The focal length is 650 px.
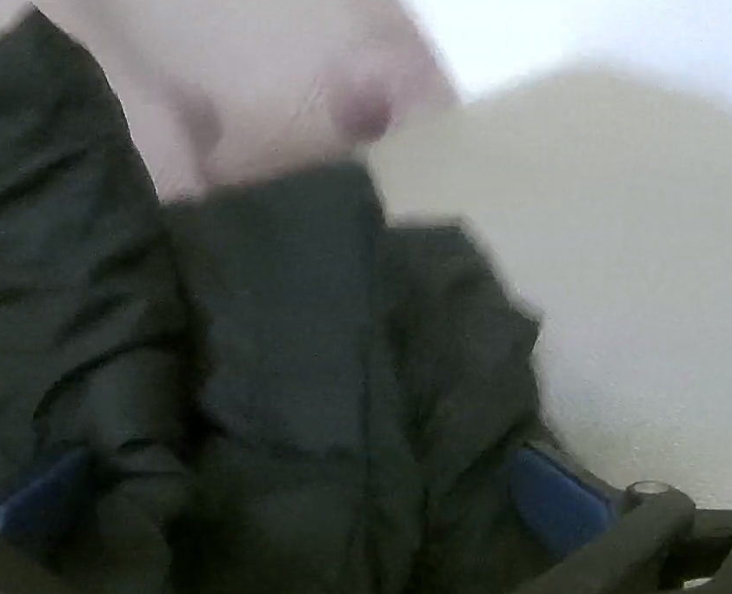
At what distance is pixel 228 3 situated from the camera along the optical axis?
0.536 m

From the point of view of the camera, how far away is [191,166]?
0.621 meters

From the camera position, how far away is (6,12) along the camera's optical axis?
51.9 centimetres

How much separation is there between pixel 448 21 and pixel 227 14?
0.697 feet

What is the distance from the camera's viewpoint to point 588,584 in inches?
2.61

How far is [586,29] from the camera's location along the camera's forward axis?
61.0 cm

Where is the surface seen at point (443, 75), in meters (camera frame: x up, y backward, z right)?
(0.218, -0.613, 0.079)

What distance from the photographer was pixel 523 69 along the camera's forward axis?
0.619m

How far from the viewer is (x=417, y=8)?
58.3cm

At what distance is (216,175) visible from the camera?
24.45 inches

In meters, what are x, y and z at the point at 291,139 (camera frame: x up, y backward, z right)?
(0.151, -0.605, -0.070)

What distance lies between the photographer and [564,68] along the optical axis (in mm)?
526

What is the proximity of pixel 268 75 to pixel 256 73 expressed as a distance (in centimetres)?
1.2

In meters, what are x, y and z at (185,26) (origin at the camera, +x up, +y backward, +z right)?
(0.245, -0.533, -0.158)

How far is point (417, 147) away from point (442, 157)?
5.3 centimetres

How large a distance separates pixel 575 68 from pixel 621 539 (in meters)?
0.518
